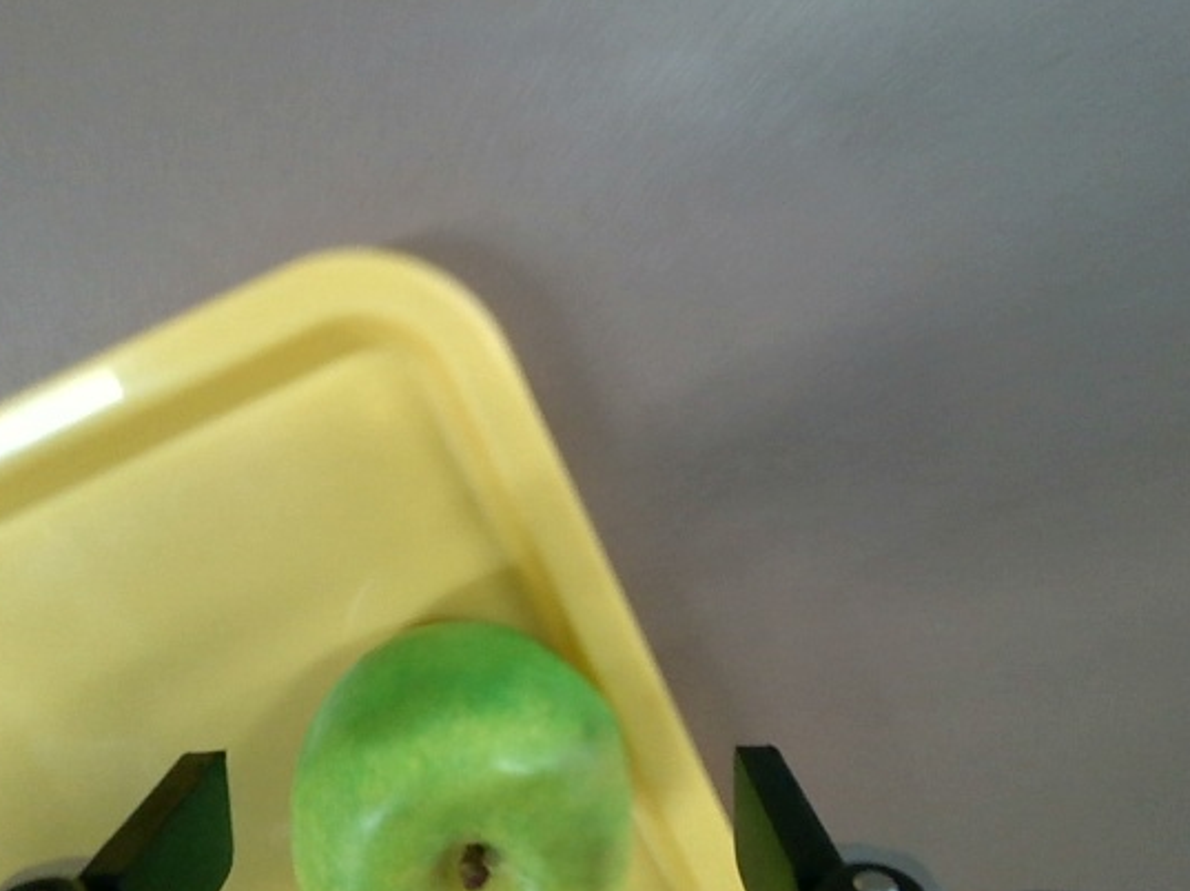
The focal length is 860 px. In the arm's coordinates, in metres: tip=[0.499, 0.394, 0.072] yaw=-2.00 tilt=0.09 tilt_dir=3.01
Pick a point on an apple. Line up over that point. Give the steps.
Apple: at (462, 796)
Going straight down, the gripper lands at: (483, 746)
Offset right in the picture ≈ -0.005 m
Offset up in the picture ≈ -0.009 m
Picture right, in the arm's axes = (cos(yaw), sin(yaw)) = (cos(-2.00), sin(-2.00)) = (-0.416, -0.909)
Picture up, in the arm's axes = (-sin(yaw), cos(yaw)) = (0.909, -0.416)
Move = offset right · picture right + offset up · picture up = -0.005 · (-0.416, -0.909) + (-0.009) · (0.909, -0.416) = (-0.006, 0.008) m
Target = tip + move = (0.499, 0.394) + (-0.006, 0.008) = (0.493, 0.402) m
Length of the move = √((-0.006)² + 0.008²) = 0.010 m
Lined up already (within 0.02 m)? 0.010 < 0.02, so yes
